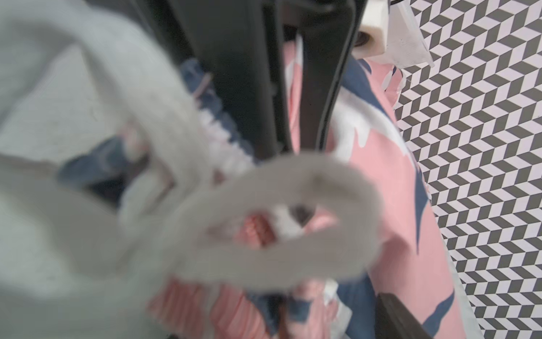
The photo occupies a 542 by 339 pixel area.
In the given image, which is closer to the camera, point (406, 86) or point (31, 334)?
point (31, 334)

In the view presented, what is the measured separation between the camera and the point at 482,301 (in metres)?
0.50

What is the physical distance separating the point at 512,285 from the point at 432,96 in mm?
368

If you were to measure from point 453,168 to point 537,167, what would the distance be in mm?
118

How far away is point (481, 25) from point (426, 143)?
209mm

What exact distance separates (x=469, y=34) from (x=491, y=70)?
0.07 metres

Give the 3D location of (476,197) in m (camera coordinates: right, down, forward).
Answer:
(0.399, 0.049, 0.473)

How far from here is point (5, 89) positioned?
0.09 m

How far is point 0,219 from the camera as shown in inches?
3.03

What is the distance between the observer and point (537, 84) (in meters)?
0.40

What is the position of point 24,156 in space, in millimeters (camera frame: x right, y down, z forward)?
(-85, -4, 84)

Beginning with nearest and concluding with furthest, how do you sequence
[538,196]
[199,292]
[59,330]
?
[199,292] → [59,330] → [538,196]

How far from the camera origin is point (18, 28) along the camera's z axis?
0.09 metres

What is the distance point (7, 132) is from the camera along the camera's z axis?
0.08 m

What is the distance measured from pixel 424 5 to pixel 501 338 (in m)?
0.63

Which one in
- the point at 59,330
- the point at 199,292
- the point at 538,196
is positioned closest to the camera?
the point at 199,292

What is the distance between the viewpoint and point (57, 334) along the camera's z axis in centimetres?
7.9

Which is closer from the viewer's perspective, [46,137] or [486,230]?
[46,137]

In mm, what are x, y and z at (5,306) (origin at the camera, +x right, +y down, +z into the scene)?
(-78, 37, 73)

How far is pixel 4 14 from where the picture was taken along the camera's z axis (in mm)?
91

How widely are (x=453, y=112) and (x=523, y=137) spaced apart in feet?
0.37

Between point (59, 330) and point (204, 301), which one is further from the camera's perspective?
point (59, 330)

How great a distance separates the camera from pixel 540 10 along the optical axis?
37.7 cm
